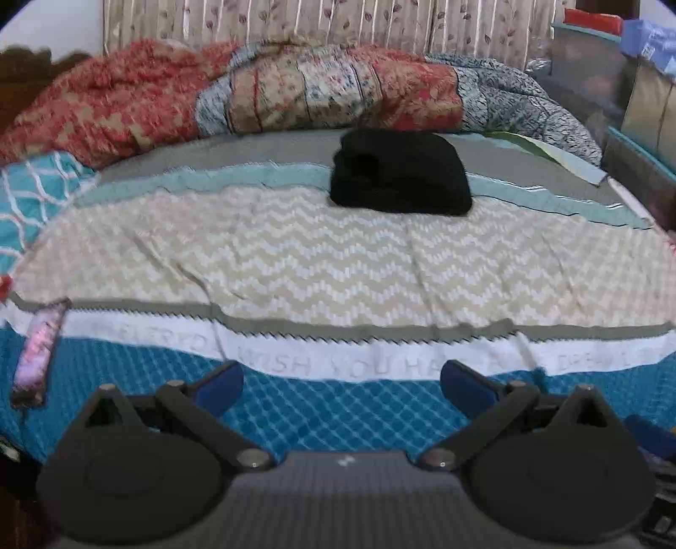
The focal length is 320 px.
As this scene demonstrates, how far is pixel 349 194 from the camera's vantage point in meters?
0.426

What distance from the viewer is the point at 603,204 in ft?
1.644

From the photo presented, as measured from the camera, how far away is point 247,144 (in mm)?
597

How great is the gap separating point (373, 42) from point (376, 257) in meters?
1.181

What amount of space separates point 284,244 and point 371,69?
20.98 inches

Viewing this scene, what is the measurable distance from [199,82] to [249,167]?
49.8 centimetres

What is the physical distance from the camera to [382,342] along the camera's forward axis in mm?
277

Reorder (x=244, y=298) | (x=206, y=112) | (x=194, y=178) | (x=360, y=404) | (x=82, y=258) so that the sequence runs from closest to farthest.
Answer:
(x=360, y=404), (x=244, y=298), (x=82, y=258), (x=194, y=178), (x=206, y=112)

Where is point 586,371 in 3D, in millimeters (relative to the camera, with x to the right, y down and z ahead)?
(244, 85, 240)

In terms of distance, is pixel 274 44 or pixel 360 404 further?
pixel 274 44

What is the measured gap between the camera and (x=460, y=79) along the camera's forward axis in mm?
635

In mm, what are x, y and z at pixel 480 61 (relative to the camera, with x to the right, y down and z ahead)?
(448, -753, 764)

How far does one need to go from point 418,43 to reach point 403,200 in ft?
3.635

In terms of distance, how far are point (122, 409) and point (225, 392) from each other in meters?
0.047

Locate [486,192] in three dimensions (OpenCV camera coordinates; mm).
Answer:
(240, -163, 477)

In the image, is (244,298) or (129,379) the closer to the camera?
(129,379)

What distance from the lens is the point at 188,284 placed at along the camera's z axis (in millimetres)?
312

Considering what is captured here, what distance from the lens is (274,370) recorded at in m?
0.253

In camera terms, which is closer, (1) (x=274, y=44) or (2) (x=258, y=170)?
(2) (x=258, y=170)

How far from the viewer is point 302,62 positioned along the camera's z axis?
2.310ft

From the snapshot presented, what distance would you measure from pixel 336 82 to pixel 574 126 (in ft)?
2.257

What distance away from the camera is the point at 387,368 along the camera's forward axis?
25.6cm

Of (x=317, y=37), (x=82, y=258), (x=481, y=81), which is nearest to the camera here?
(x=82, y=258)
